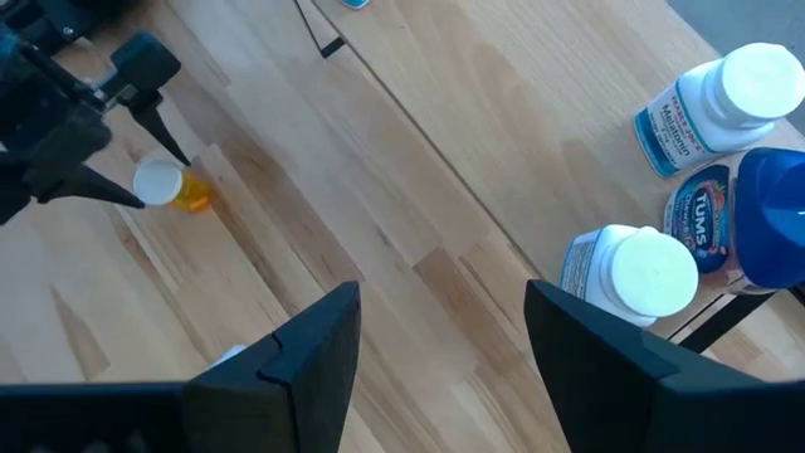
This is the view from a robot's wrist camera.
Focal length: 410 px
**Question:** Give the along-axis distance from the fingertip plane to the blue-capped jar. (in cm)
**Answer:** 8.1 centimetres

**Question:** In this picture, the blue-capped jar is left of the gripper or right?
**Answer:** right

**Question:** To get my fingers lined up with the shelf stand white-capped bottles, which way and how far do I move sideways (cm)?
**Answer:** 9.3 centimetres to the right

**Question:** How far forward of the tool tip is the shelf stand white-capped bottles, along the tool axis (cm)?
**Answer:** 7.1 centimetres

